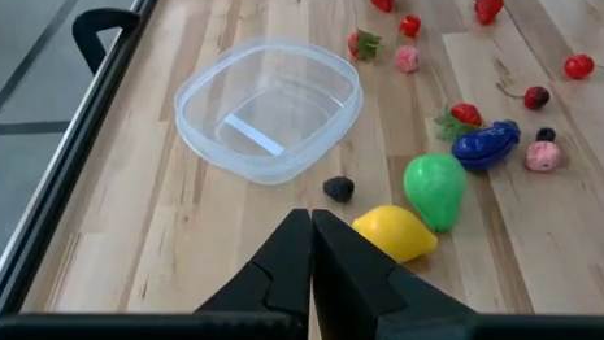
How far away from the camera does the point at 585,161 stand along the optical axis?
39.7 cm

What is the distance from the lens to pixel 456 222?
0.368 meters

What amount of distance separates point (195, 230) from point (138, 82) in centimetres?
26.0

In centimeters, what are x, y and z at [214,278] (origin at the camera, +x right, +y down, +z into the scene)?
(-7.4, 9.2, 35.5)

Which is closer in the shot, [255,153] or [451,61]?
[255,153]

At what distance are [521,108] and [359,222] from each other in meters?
0.235

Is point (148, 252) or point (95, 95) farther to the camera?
point (95, 95)

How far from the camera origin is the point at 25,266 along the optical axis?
364 millimetres

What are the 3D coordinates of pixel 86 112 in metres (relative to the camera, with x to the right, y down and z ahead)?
(-0.264, -0.071, 0.496)

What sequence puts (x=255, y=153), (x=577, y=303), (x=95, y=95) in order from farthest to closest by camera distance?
(x=95, y=95) → (x=255, y=153) → (x=577, y=303)

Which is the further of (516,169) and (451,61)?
(451,61)

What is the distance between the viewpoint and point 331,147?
43.6 cm

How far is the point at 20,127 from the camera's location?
1.978m

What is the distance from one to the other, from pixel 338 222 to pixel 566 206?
34.7cm

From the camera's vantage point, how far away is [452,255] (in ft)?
1.150

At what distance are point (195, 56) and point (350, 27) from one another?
216mm

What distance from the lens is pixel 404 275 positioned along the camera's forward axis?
7.1 cm

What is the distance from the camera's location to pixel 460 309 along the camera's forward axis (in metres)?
0.062

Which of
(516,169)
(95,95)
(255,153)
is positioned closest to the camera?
(516,169)

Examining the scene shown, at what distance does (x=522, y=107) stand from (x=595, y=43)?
5.86 inches

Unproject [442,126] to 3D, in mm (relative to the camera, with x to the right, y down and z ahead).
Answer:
(143, -45, 439)

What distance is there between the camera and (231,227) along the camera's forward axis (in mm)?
386

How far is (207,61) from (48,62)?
2276 mm
